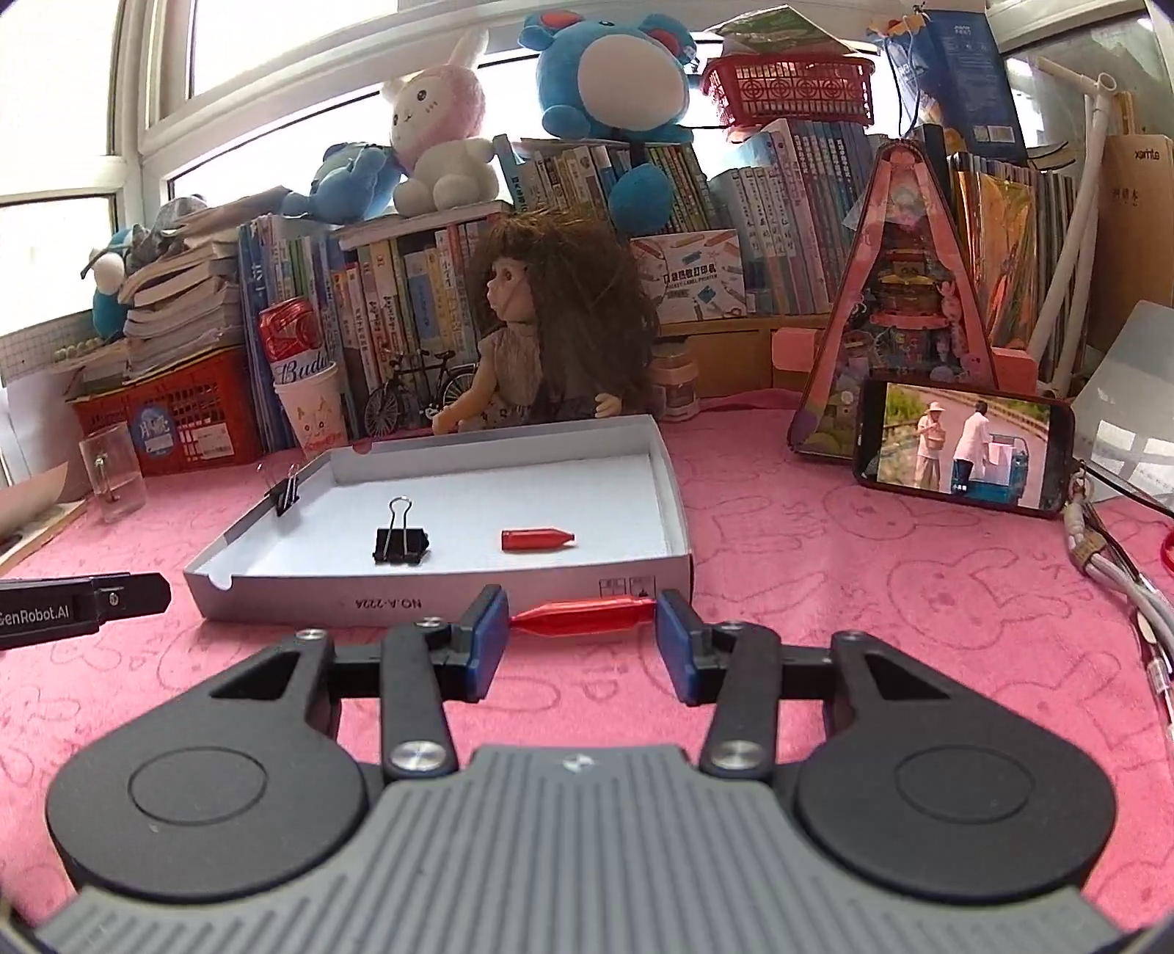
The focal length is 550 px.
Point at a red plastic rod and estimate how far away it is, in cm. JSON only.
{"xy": [544, 538], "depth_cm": 33.5}
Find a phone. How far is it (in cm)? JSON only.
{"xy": [963, 445], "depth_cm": 31.0}
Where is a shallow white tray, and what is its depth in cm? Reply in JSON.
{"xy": [601, 481], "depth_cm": 41.7}
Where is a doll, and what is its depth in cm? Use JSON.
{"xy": [564, 310], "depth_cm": 45.5}
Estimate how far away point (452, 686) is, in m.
0.093
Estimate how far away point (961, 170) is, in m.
0.447
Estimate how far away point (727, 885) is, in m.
0.037
